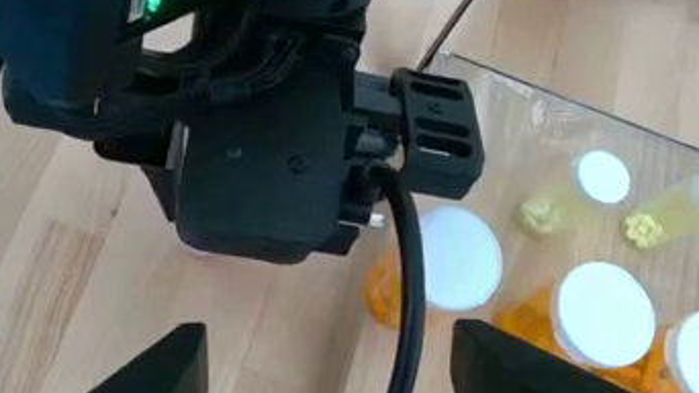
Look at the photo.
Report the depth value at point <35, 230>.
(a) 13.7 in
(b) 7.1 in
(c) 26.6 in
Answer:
(a) 13.7 in
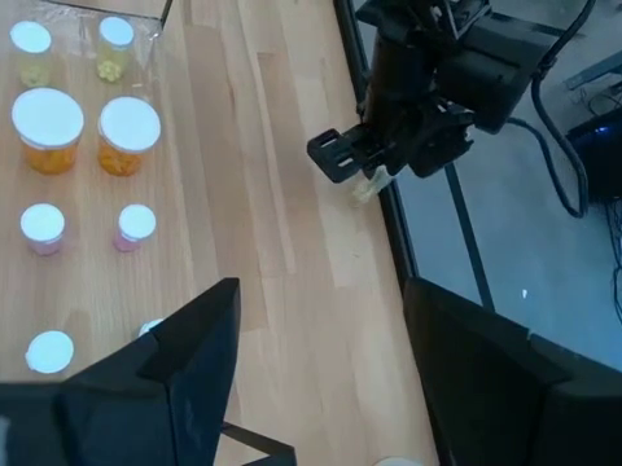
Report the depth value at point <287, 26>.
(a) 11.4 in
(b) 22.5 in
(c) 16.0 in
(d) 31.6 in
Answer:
(b) 22.5 in
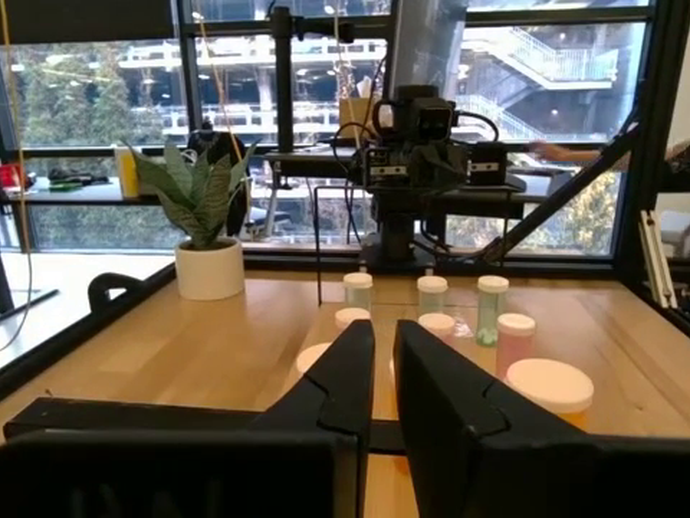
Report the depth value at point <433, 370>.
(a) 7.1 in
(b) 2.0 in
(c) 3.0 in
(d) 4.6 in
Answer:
(c) 3.0 in
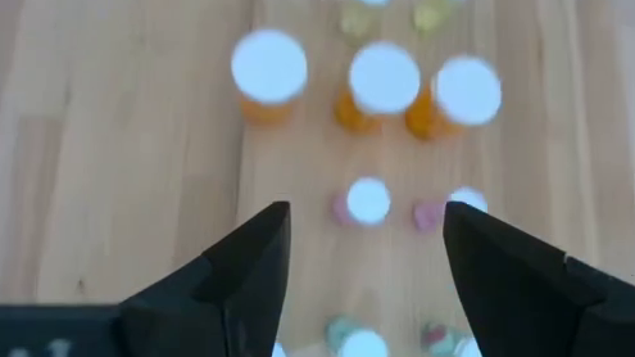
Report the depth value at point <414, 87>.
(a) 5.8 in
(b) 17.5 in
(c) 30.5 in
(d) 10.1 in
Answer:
(d) 10.1 in
